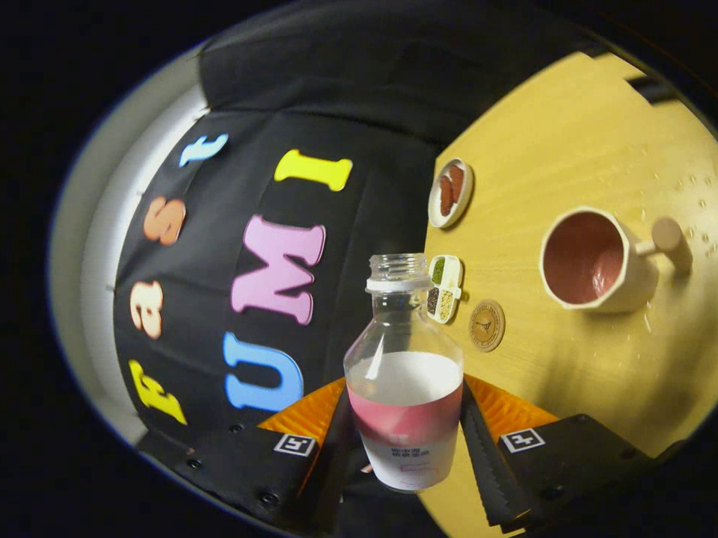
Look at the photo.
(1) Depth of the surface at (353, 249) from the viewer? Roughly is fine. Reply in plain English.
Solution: Estimated at 83 centimeters.
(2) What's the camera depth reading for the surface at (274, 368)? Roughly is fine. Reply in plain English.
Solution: Roughly 72 centimeters from the viewpoint.
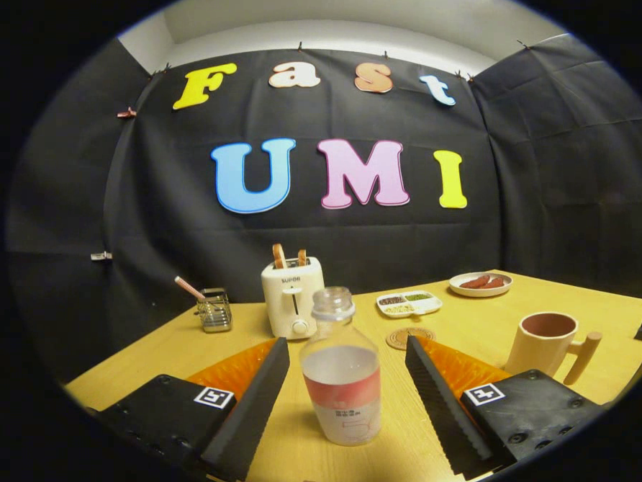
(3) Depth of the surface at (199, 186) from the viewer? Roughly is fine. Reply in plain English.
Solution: Estimated at 75 centimeters.
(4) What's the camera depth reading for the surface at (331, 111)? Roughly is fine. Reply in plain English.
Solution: Roughly 83 centimeters from the viewpoint.
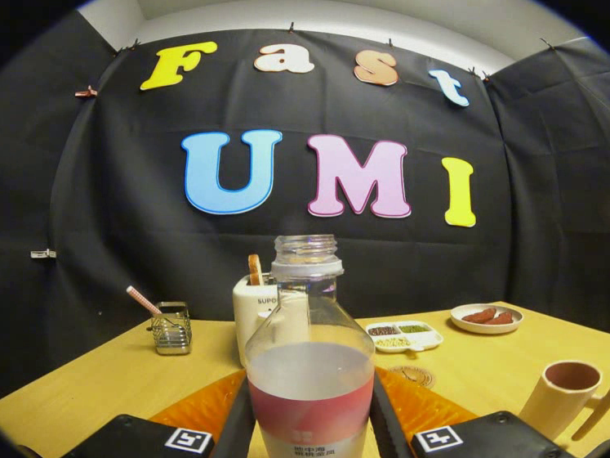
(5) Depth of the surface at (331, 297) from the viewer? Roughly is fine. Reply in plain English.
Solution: Estimated at 11 centimeters.
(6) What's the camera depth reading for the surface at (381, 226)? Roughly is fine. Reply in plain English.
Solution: Roughly 84 centimeters from the viewpoint.
